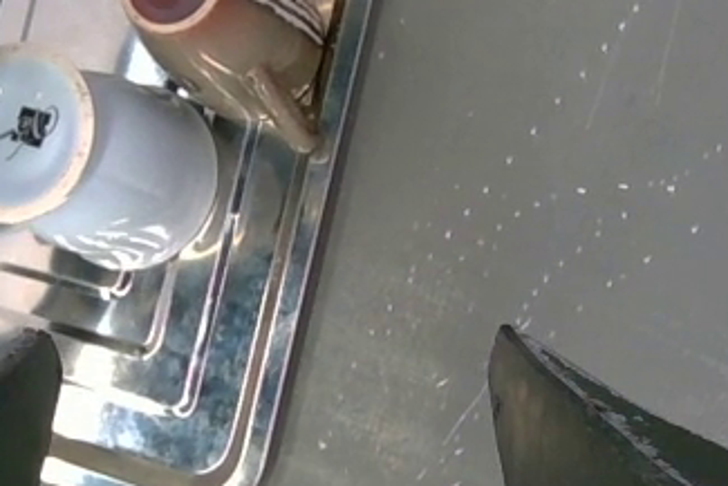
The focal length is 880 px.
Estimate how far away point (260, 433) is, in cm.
36.9
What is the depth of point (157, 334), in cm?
39.6
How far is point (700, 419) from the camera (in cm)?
33.0
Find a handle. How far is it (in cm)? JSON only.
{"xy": [292, 124], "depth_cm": 36.7}
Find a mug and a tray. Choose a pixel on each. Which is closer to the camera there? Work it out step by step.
Mug: at (88, 157), depth ≈ 31.8 cm
Tray: at (178, 352), depth ≈ 39.3 cm
Compare the depths: 31.8 < 39.3
Closer to the camera: mug
